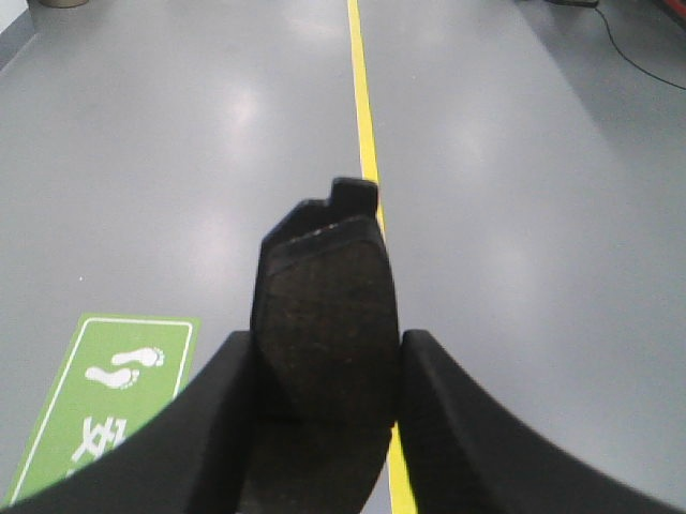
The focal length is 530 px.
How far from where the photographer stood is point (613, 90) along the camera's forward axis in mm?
2452

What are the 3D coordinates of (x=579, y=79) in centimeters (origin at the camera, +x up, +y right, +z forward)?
(72.3, 116.8, 249.7)

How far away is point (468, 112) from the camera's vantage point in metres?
2.185

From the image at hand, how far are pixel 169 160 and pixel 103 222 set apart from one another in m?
0.338

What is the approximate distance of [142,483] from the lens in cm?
7.2

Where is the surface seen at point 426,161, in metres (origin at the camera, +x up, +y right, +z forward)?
(0.261, 0.344, 1.899)

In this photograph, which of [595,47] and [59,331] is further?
[595,47]

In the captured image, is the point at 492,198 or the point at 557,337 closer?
the point at 557,337

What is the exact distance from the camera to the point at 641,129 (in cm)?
220.8

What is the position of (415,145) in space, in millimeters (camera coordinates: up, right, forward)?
(331, 317, 1970)

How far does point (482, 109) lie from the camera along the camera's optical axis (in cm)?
221.0

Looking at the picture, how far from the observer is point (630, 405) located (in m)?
1.244

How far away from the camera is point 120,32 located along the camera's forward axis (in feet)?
7.982

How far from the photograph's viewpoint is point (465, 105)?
222.0 centimetres

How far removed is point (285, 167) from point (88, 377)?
907 millimetres

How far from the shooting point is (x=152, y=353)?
1242 mm

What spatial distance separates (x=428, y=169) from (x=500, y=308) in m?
0.626

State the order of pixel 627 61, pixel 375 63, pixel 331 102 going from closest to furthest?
1. pixel 331 102
2. pixel 375 63
3. pixel 627 61

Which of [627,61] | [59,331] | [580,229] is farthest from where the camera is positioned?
[627,61]

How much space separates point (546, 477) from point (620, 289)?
5.401 feet

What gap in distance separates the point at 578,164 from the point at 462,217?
0.609 m

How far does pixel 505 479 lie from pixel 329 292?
5.9 centimetres

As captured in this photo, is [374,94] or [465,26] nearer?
[374,94]
